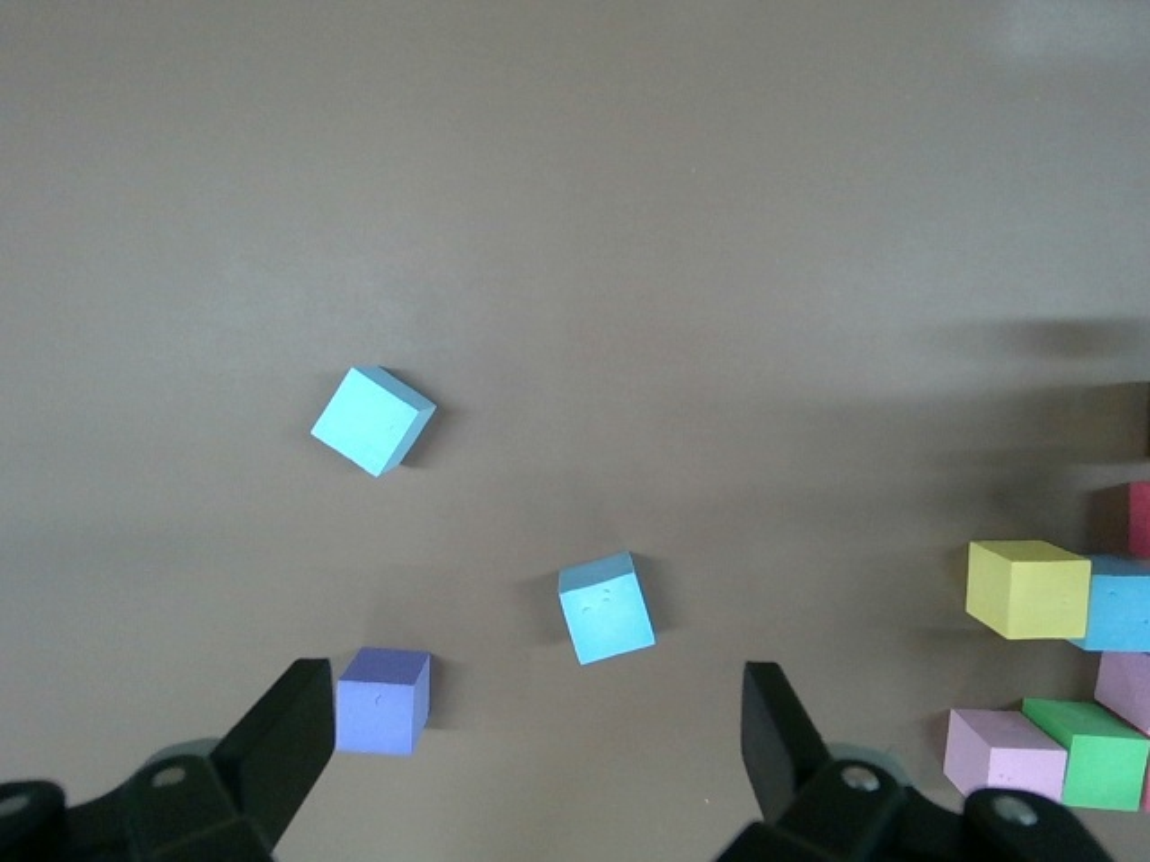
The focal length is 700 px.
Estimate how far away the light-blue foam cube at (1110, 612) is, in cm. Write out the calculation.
True size ~ 7.6 cm
Opposite edges: (1110, 555), (1110, 650)
Apparent size = 650 - 555 = 95 px
Distance = focal length * true size / apparent size = 700 * 7.6 / 95 = 56.0 cm
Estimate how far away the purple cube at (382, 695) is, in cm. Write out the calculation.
True size ~ 8.1 cm
Opposite edges: (380, 752), (384, 648)
Apparent size = sqrt((384 - 380)**2 + (752 - 648)**2) = 104 px
Distance = focal length * true size / apparent size = 700 * 8.1 / 104 = 54.5 cm
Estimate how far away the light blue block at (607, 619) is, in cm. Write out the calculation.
True size ~ 7.4 cm
Opposite edges: (591, 563), (617, 654)
Apparent size = sqrt((617 - 591)**2 + (654 - 563)**2) = 95 px
Distance = focal length * true size / apparent size = 700 * 7.4 / 95 = 54.5 cm
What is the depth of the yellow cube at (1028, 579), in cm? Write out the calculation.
True size ~ 7.8 cm
Opposite edges: (1028, 541), (1028, 638)
Apparent size = 638 - 541 = 97 px
Distance = focal length * true size / apparent size = 700 * 7.8 / 97 = 56.3 cm
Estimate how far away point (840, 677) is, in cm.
59.8
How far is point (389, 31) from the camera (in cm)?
53.5
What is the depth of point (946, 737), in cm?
60.3
